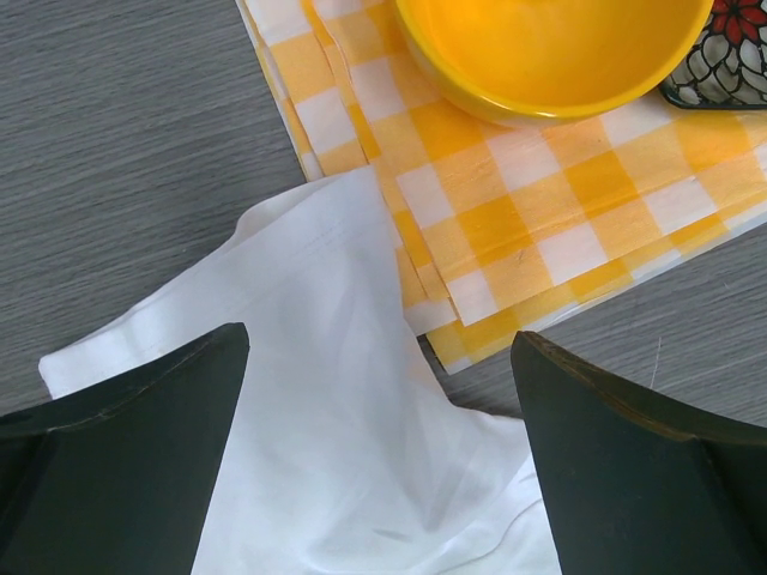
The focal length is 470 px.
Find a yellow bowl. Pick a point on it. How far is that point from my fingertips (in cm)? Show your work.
Where the fingertips would meet: at (376, 343), depth: about 14.9 cm
Yellow bowl: at (509, 60), depth: about 20.0 cm
Ahead = object depth - fingertip depth = 20.0 - 14.9 = 5.1 cm
Right of the fingertips: about 5.6 cm
Down from the fingertips: about -11.5 cm
Total distance = sqrt(ahead^2 + right^2 + down^2) = sqrt(5.1^2 + 5.6^2 + (-11.5)^2) = 13.8 cm
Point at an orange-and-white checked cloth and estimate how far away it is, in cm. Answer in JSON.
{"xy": [525, 227], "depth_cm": 20.2}
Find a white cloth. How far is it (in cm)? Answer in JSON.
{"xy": [355, 472], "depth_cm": 19.8}
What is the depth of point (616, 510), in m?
0.084
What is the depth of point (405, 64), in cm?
20.2
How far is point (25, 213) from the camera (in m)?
0.202
